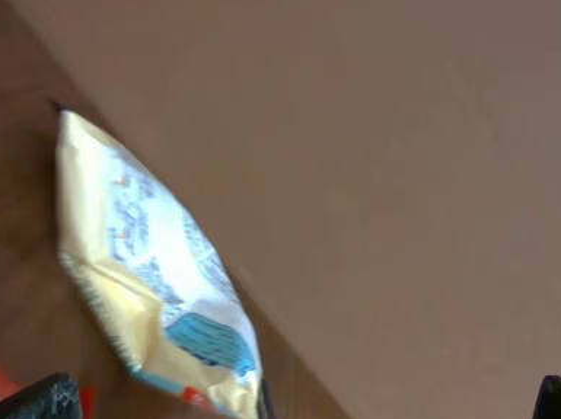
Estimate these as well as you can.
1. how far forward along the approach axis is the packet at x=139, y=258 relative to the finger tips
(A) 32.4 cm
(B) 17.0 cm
B
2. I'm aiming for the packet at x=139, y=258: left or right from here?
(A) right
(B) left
B
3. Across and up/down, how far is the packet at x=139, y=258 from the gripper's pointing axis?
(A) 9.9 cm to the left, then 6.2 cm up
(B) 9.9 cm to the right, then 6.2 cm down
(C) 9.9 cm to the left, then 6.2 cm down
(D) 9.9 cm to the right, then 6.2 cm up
C
